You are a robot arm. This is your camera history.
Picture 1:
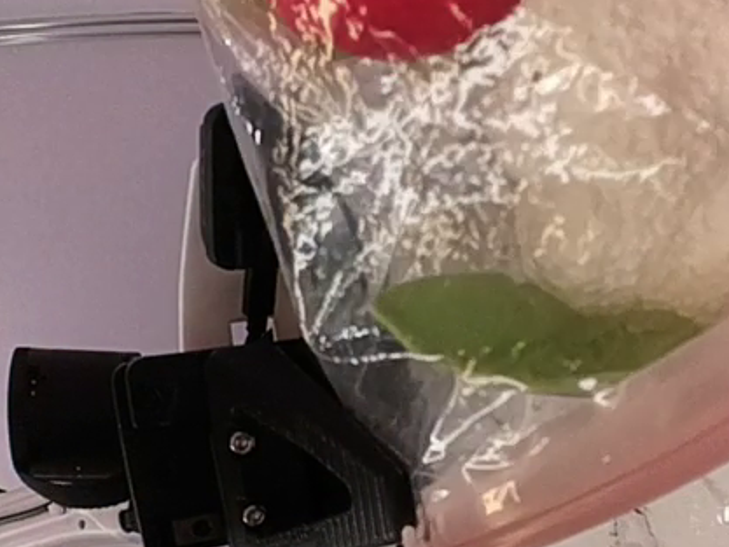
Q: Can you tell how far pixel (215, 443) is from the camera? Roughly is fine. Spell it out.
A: Six inches
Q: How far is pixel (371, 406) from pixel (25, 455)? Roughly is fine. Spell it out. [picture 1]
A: Seven inches
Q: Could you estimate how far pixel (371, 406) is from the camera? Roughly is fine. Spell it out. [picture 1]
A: Five inches
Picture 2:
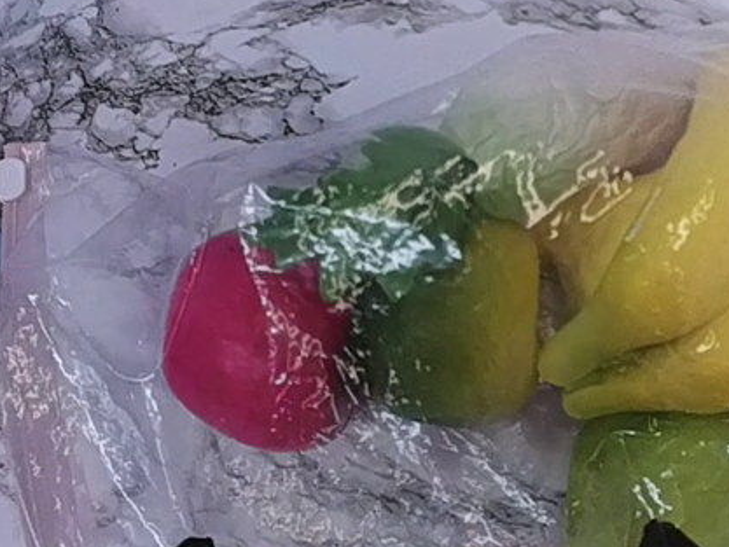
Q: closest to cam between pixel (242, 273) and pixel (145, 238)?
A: Pixel (242, 273)
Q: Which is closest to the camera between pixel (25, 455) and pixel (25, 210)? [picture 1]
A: Pixel (25, 455)
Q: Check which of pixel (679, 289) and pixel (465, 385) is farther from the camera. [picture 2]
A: Pixel (465, 385)
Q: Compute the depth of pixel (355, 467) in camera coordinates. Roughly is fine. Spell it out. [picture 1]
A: Five inches
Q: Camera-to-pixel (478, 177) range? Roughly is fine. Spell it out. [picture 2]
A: Six inches
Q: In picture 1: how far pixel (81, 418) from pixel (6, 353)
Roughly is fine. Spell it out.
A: Twenty-six inches
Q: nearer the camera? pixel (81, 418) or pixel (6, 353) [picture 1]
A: Pixel (81, 418)
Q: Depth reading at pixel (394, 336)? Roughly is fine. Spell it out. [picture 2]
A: Seven inches
